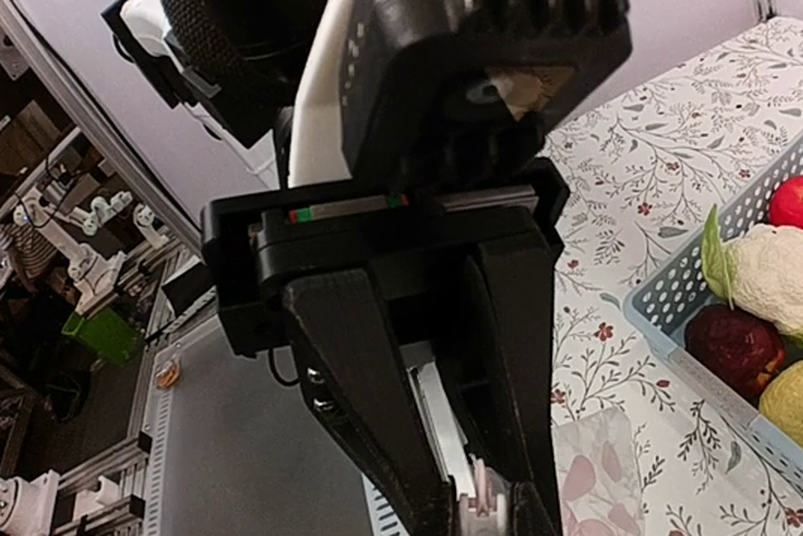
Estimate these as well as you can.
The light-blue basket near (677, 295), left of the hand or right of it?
right
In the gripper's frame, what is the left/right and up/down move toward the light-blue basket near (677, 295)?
right: 6.8 inches, down: 5.3 inches
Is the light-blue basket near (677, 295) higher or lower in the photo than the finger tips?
higher
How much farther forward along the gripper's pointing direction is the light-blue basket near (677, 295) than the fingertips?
around 11.6 inches
